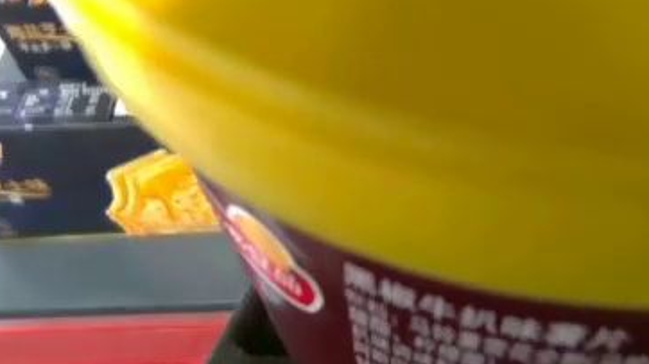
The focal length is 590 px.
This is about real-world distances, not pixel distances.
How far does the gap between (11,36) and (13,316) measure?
0.20 metres

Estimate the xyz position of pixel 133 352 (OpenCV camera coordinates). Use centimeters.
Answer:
(-11.5, 10.6, 37.6)

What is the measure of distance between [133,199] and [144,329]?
7.8 centimetres

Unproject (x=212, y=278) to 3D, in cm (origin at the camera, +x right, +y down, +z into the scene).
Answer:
(-6.7, 6.0, 37.4)

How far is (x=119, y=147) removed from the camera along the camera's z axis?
1.074 ft

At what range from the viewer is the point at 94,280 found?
379 mm

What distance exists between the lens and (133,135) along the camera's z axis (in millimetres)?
319

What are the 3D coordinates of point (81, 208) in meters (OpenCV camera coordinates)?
(-0.142, 0.017, 0.372)

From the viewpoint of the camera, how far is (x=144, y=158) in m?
0.34

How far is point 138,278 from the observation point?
0.38 meters

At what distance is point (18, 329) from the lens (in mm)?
369

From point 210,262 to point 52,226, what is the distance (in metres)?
0.10

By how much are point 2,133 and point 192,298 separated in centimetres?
13.3

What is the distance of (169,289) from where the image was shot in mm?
372

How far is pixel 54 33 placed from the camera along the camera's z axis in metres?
0.44

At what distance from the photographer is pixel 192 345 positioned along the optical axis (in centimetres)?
36.9
